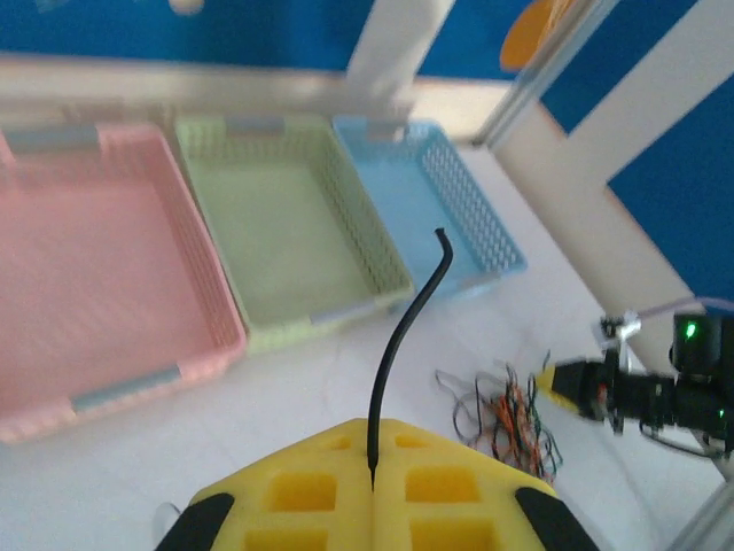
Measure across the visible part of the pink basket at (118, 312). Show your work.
True size ≈ 29.9 cm
Opposite edges: (122, 126), (122, 408)
Size in pixels = 408 - 126 = 282 px
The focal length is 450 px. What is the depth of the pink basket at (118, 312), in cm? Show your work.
Depth = focal length · true size / size in pixels = 450 · 29.9 / 282 = 47.7 cm
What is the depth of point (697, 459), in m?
0.694
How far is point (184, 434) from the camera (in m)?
0.433
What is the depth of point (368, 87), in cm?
68.1
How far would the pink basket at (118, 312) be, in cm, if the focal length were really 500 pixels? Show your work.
Depth = focal length · true size / size in pixels = 500 · 29.9 / 282 = 53.0 cm
